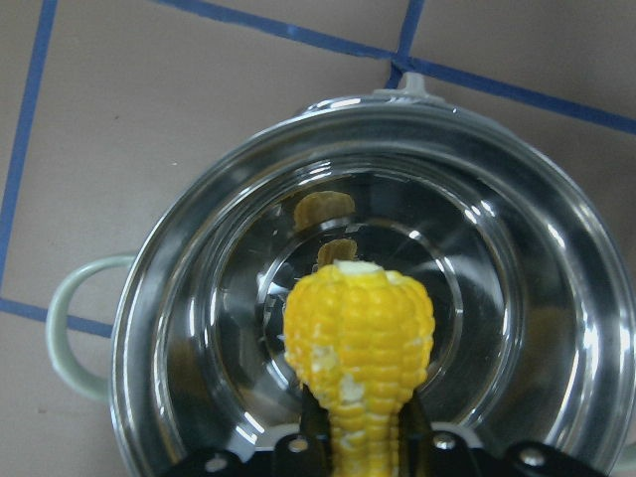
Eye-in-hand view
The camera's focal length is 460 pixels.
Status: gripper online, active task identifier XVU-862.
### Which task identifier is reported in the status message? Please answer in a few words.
XVU-862

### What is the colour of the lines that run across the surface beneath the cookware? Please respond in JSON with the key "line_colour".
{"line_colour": "blue"}

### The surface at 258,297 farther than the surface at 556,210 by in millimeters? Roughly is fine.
85 mm

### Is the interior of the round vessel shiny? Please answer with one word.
Yes

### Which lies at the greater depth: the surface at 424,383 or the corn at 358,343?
the surface at 424,383

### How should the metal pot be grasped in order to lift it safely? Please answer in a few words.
By its side handles

